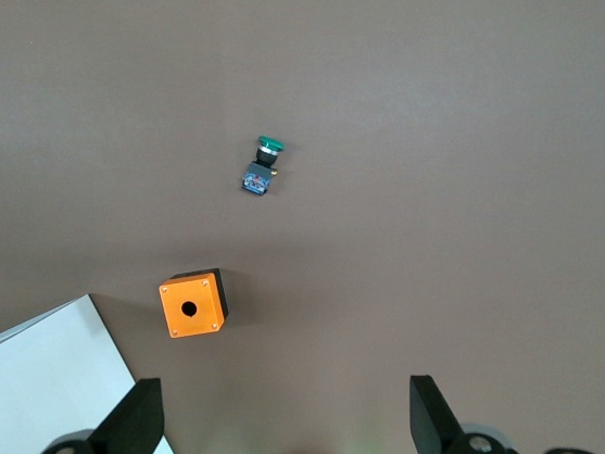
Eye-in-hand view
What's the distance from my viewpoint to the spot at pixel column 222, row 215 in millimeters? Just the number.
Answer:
632
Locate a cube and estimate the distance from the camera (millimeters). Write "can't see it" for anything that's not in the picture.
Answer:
column 192, row 304, 600mm
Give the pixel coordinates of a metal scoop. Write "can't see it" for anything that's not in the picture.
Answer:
can't see it
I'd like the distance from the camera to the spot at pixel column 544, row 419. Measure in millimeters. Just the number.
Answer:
656
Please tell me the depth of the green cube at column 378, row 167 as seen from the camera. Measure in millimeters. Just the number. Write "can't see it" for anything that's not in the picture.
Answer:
can't see it
